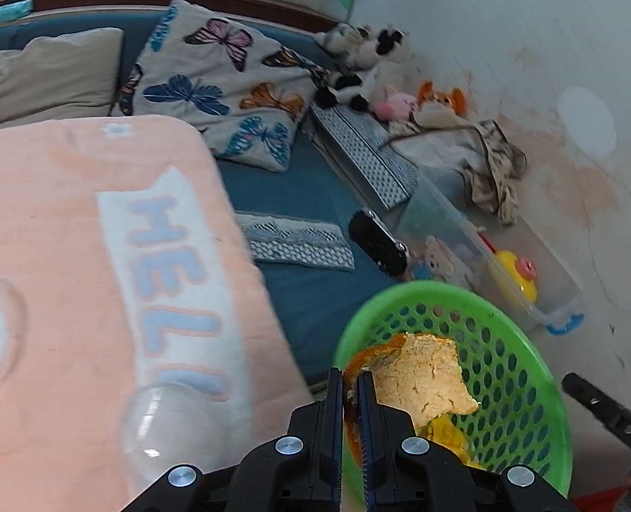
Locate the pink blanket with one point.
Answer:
(40, 249)

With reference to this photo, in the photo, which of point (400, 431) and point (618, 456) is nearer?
point (400, 431)

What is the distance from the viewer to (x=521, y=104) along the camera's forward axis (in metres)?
0.77

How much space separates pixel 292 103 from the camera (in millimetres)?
1066

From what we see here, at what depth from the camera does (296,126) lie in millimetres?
1129

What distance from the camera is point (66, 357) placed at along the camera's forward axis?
0.17 meters

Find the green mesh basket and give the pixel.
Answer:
(537, 364)

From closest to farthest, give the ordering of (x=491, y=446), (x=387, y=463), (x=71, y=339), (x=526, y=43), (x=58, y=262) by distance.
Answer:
(x=387, y=463) < (x=71, y=339) < (x=58, y=262) < (x=491, y=446) < (x=526, y=43)

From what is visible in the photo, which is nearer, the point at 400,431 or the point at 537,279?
the point at 400,431

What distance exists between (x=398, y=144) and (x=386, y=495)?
970 mm

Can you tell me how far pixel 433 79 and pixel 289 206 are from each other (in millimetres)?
678

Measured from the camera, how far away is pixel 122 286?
21.9 cm

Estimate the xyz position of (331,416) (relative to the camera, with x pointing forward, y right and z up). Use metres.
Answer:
(0.084, 0.004, -0.042)

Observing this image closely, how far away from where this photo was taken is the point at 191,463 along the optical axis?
154 mm

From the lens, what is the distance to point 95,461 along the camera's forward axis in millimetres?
132

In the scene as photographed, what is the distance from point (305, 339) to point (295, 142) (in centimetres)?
80.6

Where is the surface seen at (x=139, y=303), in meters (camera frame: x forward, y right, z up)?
(0.215, -0.123, -0.030)

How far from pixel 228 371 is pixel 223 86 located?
94.4 cm

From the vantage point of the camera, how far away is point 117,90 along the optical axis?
2.742 feet
